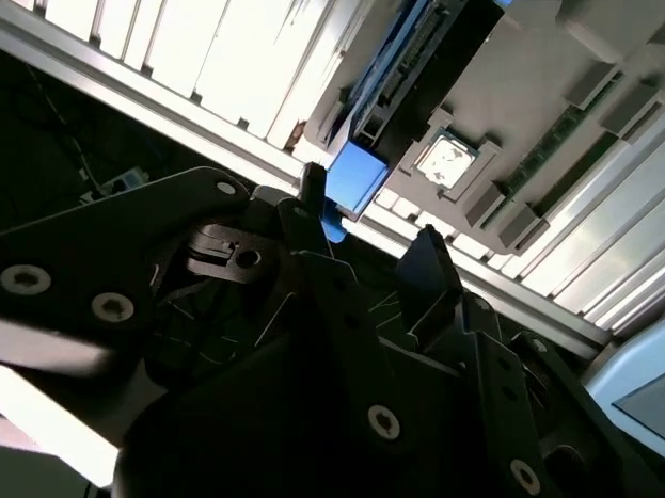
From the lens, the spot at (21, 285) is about 6.2 centimeters away.
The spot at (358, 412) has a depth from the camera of 6.5 centimeters.
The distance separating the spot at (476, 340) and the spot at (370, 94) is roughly 12.6 centimeters.
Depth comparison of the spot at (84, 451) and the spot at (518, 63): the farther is the spot at (518, 63).
